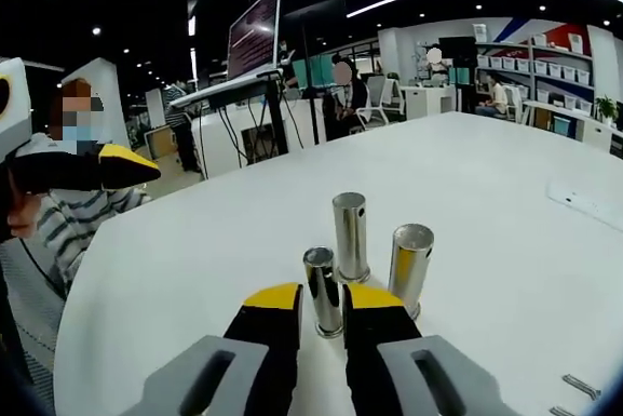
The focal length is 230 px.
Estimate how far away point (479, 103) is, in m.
2.866
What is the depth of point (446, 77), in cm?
314.6
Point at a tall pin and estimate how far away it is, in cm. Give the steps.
Pixel: (350, 235)
Opposite edges: (337, 238), (365, 236)
Apparent size = sqrt((365 - 337)**2 + (238 - 236)**2) = 28 px
Actual size ~ 1.7 cm
Distance = focal length * actual size / apparent size = 230 * 1.7 / 28 = 14.0 cm
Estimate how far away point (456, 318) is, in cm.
10.1
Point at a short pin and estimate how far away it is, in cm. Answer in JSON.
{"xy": [323, 292], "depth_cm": 9.8}
